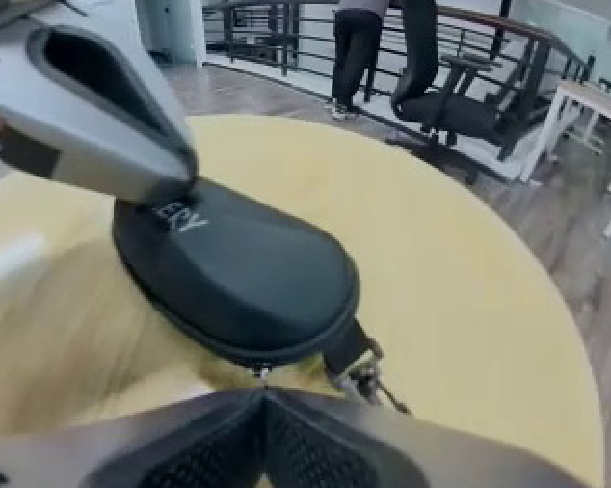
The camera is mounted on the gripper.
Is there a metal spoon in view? Nope.
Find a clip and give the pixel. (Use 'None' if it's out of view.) (374, 384)
